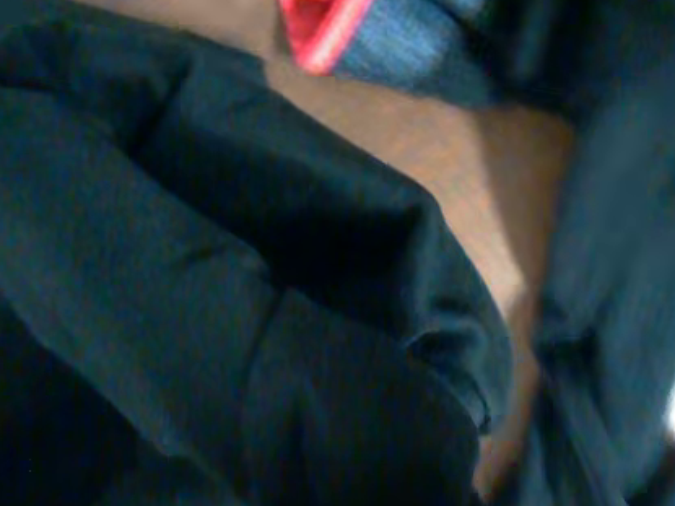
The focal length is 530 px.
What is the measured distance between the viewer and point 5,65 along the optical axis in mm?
228

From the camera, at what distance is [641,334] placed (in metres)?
0.223

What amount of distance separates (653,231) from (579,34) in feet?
0.288

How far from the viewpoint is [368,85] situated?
0.823ft

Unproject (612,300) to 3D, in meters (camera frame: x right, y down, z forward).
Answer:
(0.122, 0.021, 0.223)

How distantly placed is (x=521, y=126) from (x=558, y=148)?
0.021 metres

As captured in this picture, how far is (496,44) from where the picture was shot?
0.213 metres

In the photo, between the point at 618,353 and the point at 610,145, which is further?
the point at 618,353

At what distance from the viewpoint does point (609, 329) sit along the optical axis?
22.7cm

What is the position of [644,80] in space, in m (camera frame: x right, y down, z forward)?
(0.103, -0.058, 0.168)

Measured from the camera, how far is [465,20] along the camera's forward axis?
214mm

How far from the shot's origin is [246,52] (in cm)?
25.4

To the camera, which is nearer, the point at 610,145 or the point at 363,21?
the point at 610,145

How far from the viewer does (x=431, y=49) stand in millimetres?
221

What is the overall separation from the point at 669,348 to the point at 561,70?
0.431ft

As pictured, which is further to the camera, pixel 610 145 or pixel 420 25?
pixel 420 25

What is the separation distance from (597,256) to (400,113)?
0.111m

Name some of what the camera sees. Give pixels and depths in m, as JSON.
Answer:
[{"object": "red-banded garment", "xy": [330, 5], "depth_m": 0.229}]
